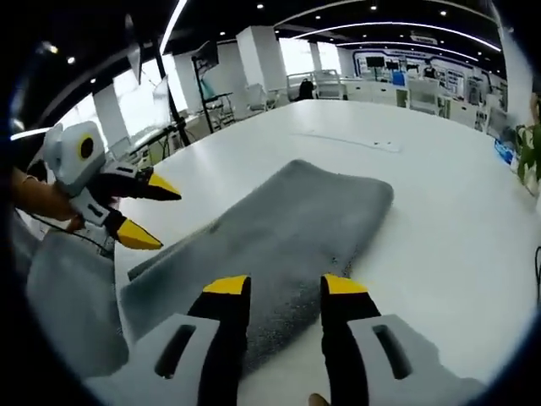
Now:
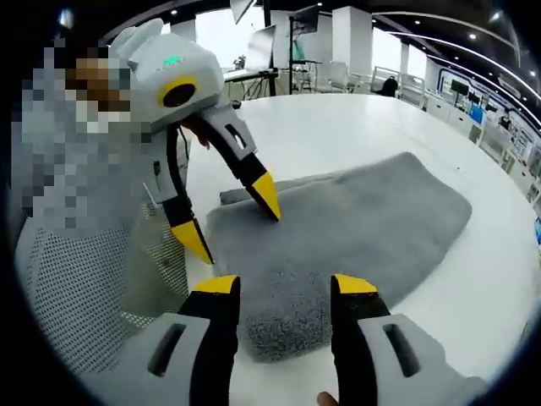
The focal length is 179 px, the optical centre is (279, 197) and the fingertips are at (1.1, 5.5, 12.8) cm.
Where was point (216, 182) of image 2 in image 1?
[123, 266]
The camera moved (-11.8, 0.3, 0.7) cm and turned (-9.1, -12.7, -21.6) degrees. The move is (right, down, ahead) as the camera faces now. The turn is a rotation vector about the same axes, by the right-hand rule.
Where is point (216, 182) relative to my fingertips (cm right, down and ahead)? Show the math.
In image 1: (123, 266)
Lens distortion: too large to triangulate
Depth by eye ≈ 27.0 cm
Right of the camera ≈ -9.9 cm
Down from the camera ≈ -2.3 cm
Offset = (right, down, depth) − fingertips = (-9.9, -2.3, 27.0) − (1.1, 5.5, 12.8) = (-11.0, -7.8, 14.2) cm
If I closed now, would that point be between the fingertips? no
